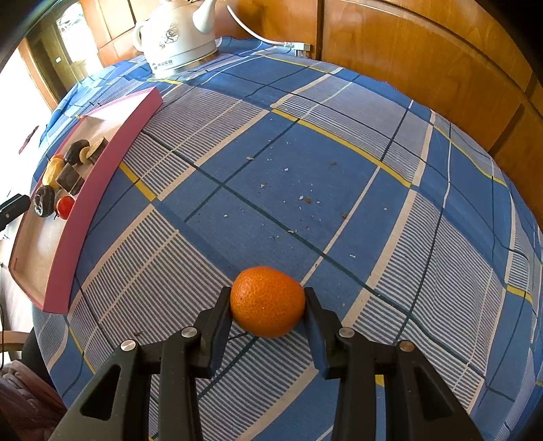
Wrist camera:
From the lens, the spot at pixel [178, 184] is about 6.6 in away.
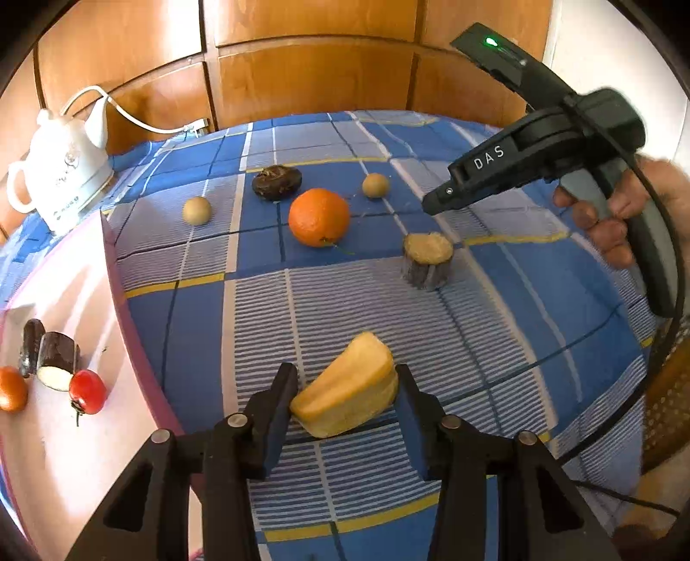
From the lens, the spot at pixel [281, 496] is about 3.7 in away.
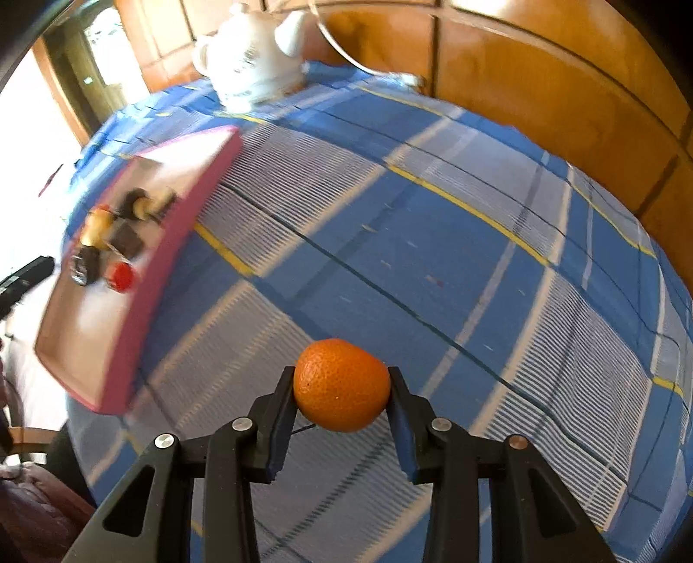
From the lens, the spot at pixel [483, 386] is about 5.4 in away.
